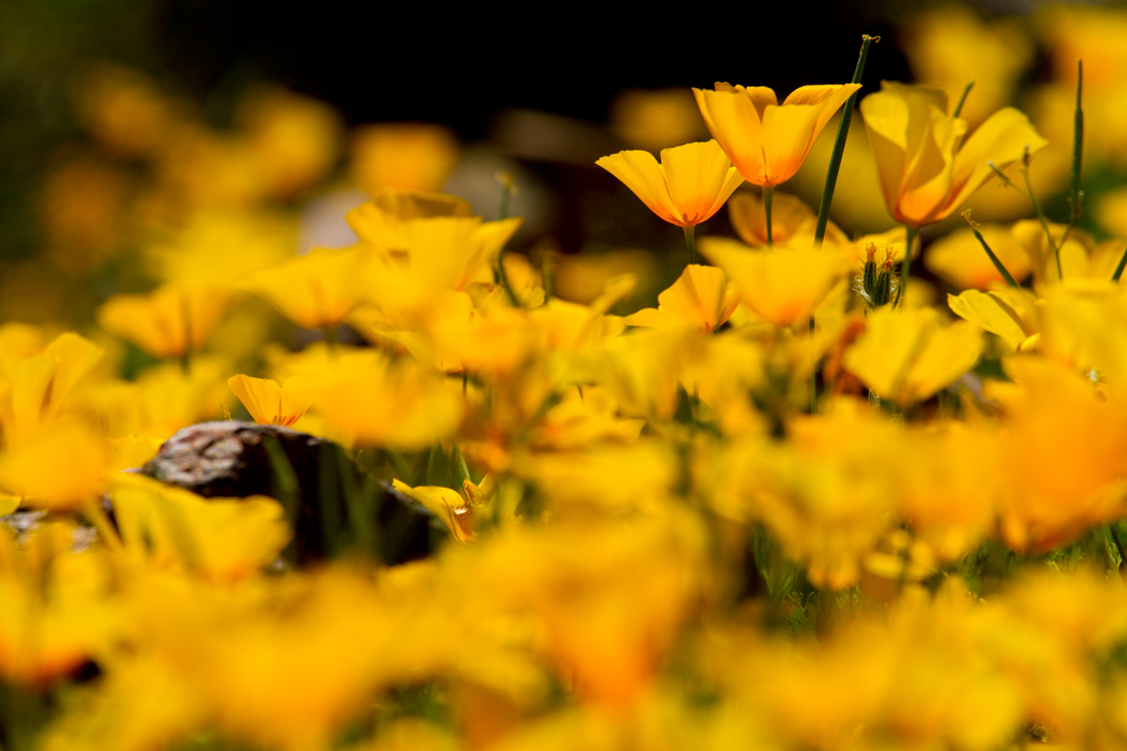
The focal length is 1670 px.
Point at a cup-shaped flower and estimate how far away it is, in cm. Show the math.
Pixel: (935, 152)
Opposite edges: (870, 144), (1044, 144)
Size in pixels = 1044 − 870 = 174 px
Real size ≈ 4.5 cm
Depth = focal length × real size ÷ size in pixels = 1670 × 4.5 ÷ 174 = 43.2 cm
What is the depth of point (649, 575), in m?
0.288
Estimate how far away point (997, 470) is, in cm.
32.3
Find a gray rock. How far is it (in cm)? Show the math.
Pixel: (296, 488)
Opposite edges: (168, 440), (439, 539)
Size in pixels = √((439 − 168)² + (539 − 440)²) = 289 px
Real size ≈ 7.2 cm
Depth = focal length × real size ÷ size in pixels = 1670 × 7.2 ÷ 289 = 41.6 cm
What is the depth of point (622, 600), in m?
0.284
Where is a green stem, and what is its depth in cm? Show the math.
Pixel: (841, 144)
Opposite edges: (814, 246), (866, 34)
Size in pixels = √((866 − 814)² + (246 − 34)²) = 218 px
Real size ≈ 5.8 cm
Depth = focal length × real size ÷ size in pixels = 1670 × 5.8 ÷ 218 = 44.4 cm
